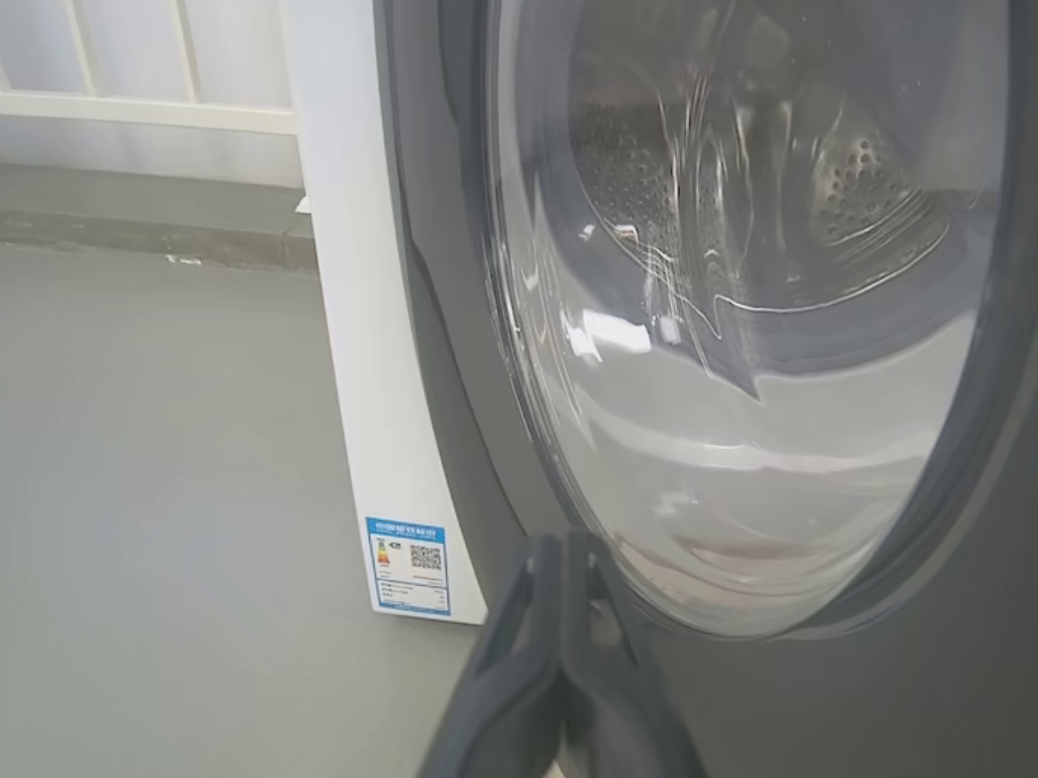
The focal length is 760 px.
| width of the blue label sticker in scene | 0.062 m |
